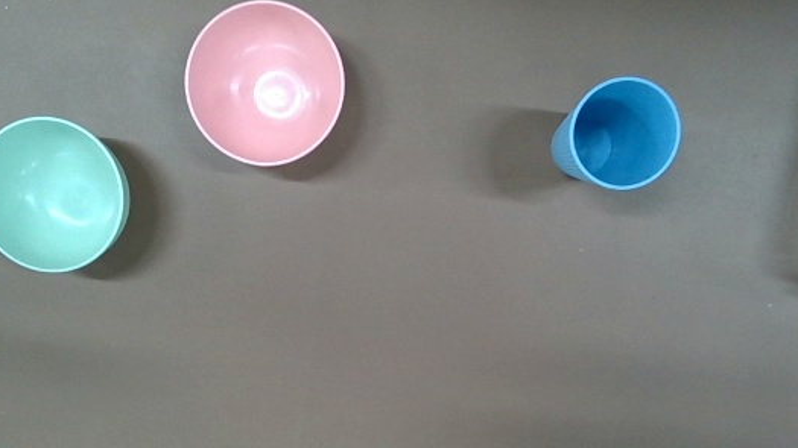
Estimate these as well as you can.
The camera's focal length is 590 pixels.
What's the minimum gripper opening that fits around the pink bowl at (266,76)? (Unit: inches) I'd estimate 5.2 in.
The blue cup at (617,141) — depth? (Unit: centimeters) The camera is 51.7 cm from the blue cup at (617,141).
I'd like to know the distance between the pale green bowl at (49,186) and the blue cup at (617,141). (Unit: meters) Approximately 0.516 m.
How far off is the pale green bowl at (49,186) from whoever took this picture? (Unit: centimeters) Maybe 53.8 cm.
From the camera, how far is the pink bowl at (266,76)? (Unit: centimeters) Its depth is about 52.4 cm.
